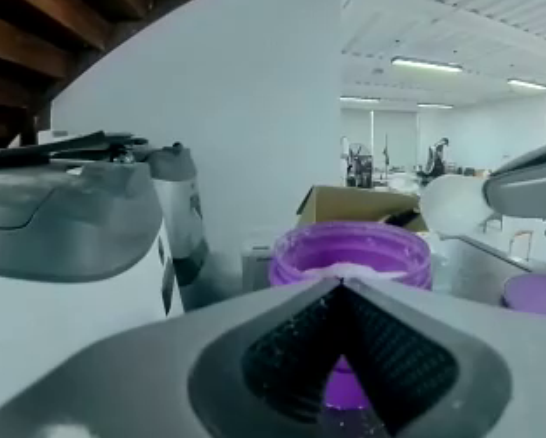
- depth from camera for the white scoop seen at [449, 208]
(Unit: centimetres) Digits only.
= 15.7
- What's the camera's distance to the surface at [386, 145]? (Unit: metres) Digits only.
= 4.306
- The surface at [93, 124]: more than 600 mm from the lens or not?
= Yes.
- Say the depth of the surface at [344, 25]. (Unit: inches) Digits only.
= 90.9
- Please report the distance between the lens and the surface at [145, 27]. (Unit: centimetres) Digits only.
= 111.9
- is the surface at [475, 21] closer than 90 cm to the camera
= No.
